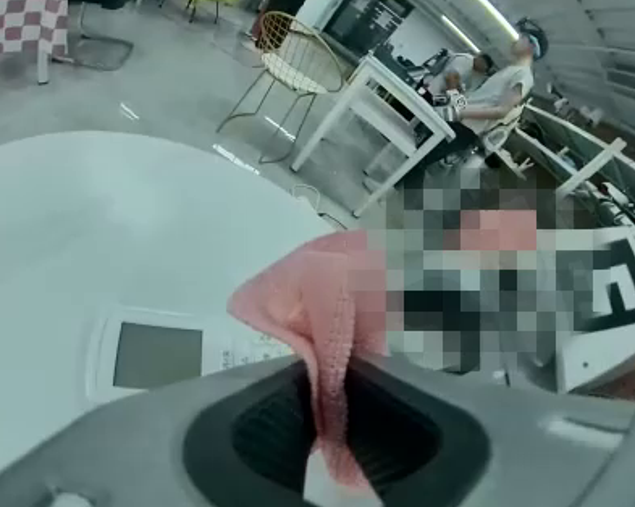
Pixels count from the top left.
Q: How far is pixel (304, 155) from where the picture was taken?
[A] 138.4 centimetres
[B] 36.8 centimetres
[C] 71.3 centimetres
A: A
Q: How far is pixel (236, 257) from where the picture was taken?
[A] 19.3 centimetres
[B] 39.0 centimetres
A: A
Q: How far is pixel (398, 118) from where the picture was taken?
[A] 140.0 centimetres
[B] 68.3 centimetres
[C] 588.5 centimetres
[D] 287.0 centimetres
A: A
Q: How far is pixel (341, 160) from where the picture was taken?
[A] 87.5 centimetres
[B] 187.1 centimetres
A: B
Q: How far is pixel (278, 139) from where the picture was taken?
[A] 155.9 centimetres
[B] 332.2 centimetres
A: A
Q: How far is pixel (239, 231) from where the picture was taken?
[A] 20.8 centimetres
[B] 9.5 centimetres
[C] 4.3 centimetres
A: A
